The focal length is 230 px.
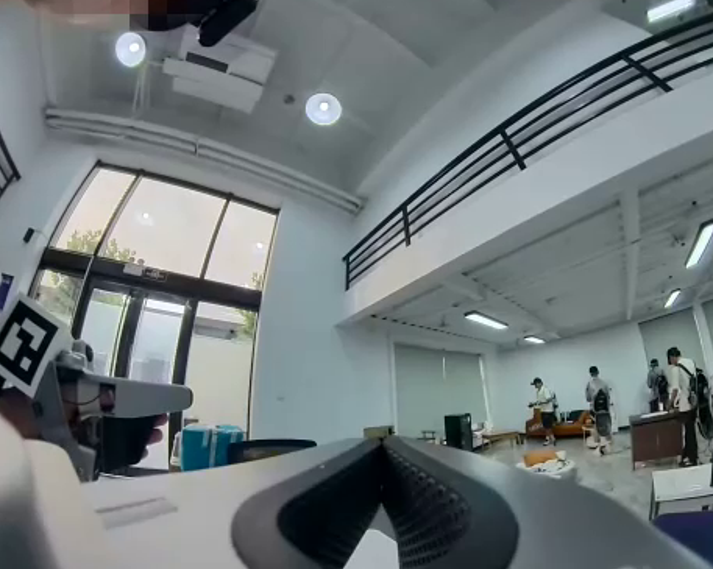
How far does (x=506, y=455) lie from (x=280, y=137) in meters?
7.31

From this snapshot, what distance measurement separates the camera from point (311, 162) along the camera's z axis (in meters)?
4.31

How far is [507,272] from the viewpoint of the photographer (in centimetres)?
242.4

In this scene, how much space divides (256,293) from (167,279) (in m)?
1.27

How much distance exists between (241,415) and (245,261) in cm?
225.0

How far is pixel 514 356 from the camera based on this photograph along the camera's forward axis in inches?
201.16

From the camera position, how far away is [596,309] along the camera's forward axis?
3020 millimetres

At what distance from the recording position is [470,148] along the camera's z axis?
87.14 inches

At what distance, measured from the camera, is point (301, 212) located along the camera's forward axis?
4.21 meters

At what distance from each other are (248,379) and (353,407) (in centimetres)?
156.0

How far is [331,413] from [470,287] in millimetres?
2537

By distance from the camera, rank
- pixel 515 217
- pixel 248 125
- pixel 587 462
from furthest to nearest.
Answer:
pixel 248 125 > pixel 587 462 > pixel 515 217

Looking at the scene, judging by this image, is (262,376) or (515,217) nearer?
(515,217)

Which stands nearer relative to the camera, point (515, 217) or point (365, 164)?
point (515, 217)

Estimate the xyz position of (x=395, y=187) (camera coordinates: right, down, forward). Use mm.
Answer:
(587, -1537, 3617)

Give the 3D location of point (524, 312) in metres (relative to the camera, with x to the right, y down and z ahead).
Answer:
(2.908, 0.411, 3.445)

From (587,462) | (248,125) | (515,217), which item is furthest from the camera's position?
(248,125)

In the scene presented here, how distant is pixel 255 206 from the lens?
4.05 m

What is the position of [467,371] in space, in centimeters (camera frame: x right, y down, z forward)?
(259.7, 201.9, 487.1)

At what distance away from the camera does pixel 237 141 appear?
12.039 feet

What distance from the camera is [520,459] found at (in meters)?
2.87

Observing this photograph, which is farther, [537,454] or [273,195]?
[273,195]

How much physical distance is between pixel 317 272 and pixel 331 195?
1.47 m
